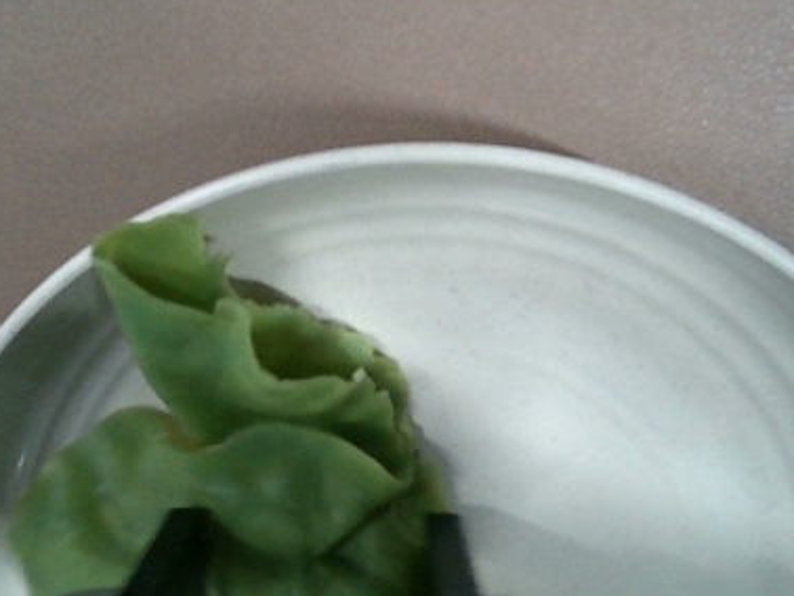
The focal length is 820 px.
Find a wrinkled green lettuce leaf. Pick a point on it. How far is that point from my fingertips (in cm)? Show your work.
Where the fingertips would meet: at (312, 581), depth ≈ 16.4 cm
Wrinkled green lettuce leaf: at (284, 431), depth ≈ 13.1 cm
Ahead = object depth - fingertip depth = 13.1 - 16.4 = -3.3 cm
Right of the fingertips ≈ -0.2 cm
Down from the fingertips ≈ -3.7 cm
Total distance = √(ahead² + right² + down²) = √((-3.3)² + (-0.2)² + (-3.7)²) = 5.0 cm
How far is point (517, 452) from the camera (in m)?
0.156
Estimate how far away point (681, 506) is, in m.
0.155
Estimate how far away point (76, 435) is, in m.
0.159
